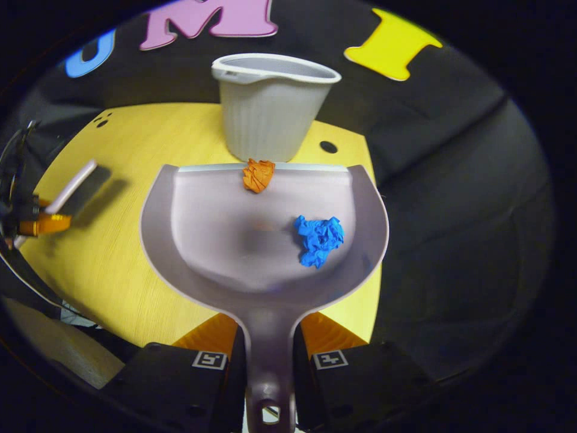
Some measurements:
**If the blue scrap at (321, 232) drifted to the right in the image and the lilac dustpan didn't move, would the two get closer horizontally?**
No

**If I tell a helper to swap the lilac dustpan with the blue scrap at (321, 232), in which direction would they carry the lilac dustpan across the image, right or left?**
Right

